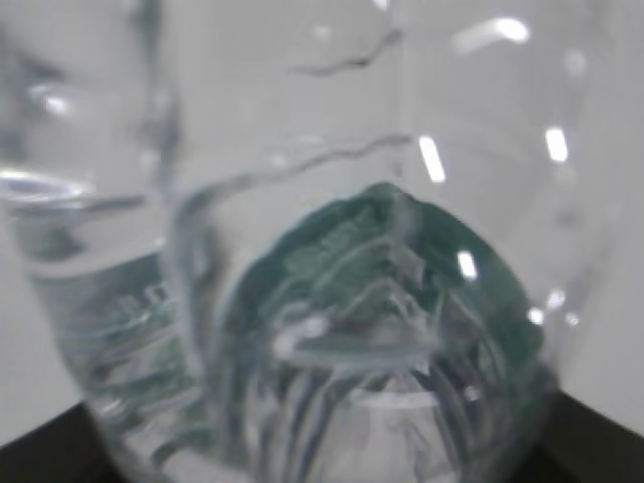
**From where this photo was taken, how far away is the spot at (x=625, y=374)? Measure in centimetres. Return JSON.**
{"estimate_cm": 26.9}

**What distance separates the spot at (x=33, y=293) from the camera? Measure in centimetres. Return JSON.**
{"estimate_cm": 28.0}

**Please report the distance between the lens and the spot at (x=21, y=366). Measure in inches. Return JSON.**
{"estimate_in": 10.9}

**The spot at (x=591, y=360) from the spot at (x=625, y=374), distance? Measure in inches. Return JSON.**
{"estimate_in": 0.7}

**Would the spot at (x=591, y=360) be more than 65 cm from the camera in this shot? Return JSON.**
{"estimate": false}

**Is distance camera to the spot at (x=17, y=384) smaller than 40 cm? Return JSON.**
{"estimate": true}

